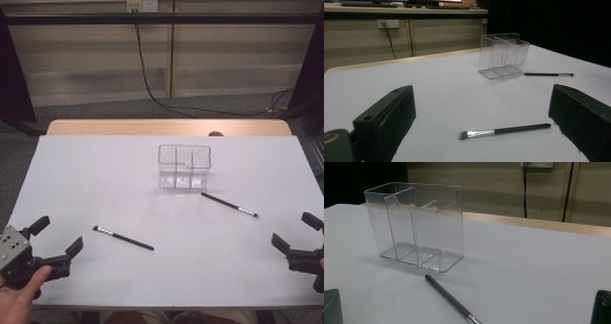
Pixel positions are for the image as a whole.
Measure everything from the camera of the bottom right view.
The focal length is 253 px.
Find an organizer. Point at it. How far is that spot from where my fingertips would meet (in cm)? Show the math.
Where the fingertips would meet: pixel (462, 294), depth: about 11.2 cm
Organizer: pixel (419, 226), depth: about 31.8 cm
Forward = object depth - fingertip depth = 31.8 - 11.2 = 20.6 cm
Right of the fingertips: about -3.7 cm
Down from the fingertips: about -7.4 cm
Distance = sqrt(forward^2 + right^2 + down^2) = sqrt(20.6^2 + (-3.7)^2 + (-7.4)^2) = 22.2 cm
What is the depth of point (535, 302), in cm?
26.7
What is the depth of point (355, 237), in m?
0.482
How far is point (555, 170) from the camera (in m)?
1.317
